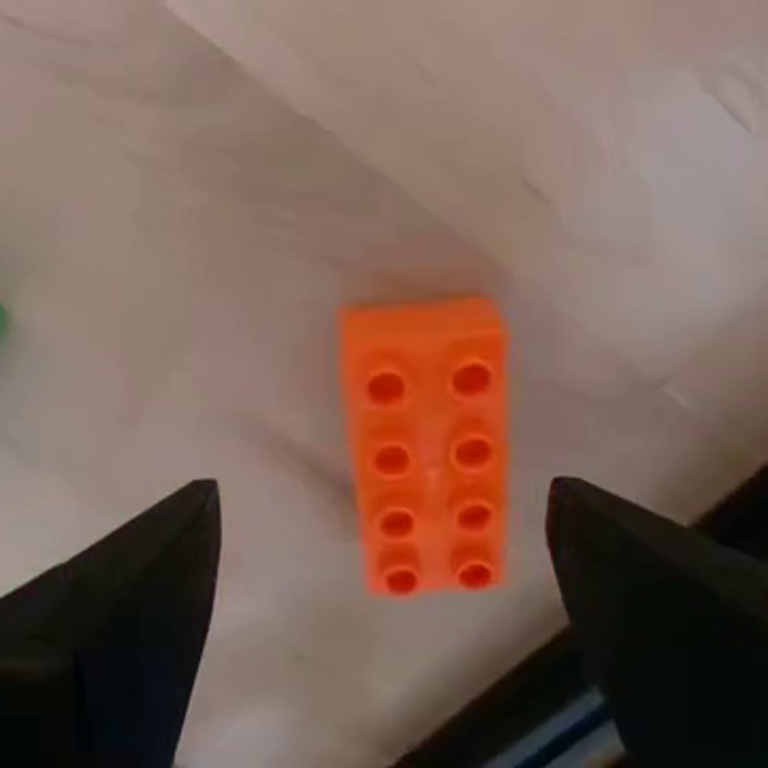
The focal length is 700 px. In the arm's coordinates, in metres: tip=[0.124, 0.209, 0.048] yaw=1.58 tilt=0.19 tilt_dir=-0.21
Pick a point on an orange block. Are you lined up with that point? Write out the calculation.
Orange block: at (423, 444)
Spot straight below the gripper: (376, 403)
Gap right in the image ≈ 0.010 m
Gap up in the image ≈ -0.010 m
Image right, in the arm's axes = (cos(yaw), sin(yaw)) = (cos(1.58), sin(1.58)) = (-0.009, 1.000)
Image up, in the arm's axes = (-sin(yaw), cos(yaw)) = (-1.000, -0.009)
Move = gap right × image right + gap up × image up = 0.010 × (-0.009, 1.000) + (-0.010) × (-1.000, -0.009) = (0.010, 0.010) m
Target = tip + move = (0.124, 0.209) + (0.010, 0.010) = (0.134, 0.219) m
Distance to move = √(0.010² + 0.010²) = 0.014 m
Lined up (within 0.02 m)? 0.014 < 0.02, so yes
